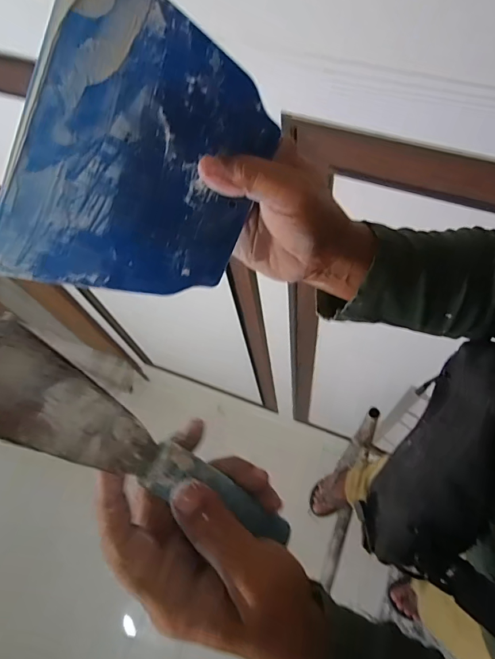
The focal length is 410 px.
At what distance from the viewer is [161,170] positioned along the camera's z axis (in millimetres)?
235

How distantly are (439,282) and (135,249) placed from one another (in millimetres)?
235

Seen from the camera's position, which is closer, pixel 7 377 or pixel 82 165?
pixel 7 377

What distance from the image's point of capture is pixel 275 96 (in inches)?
25.55

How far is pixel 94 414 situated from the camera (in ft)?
0.634

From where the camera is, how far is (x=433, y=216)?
70.4cm

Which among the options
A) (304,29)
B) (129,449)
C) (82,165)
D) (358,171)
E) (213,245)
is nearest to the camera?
(129,449)

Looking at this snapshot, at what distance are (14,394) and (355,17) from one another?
0.575m

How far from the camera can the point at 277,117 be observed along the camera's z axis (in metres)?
0.685

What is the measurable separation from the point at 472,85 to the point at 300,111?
0.258 m

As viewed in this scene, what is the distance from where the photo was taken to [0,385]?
0.173 m

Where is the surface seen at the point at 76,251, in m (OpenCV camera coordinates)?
(-0.098, -0.046, 0.242)

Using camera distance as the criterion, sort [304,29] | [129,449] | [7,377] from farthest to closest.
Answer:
[304,29] > [129,449] > [7,377]

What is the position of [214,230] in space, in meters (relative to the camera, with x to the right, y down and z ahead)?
(-0.020, -0.064, 0.261)

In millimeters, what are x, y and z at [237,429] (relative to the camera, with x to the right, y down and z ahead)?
(-56, 651, 2709)

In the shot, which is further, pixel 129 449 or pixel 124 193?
pixel 124 193

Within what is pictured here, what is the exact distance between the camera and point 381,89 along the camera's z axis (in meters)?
0.566

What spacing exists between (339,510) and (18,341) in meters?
1.199

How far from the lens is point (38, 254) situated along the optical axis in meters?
0.238

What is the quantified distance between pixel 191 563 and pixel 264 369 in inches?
83.04

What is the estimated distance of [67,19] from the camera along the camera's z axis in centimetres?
19.8

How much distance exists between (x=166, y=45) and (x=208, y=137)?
48 millimetres

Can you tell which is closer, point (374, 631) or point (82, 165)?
point (82, 165)
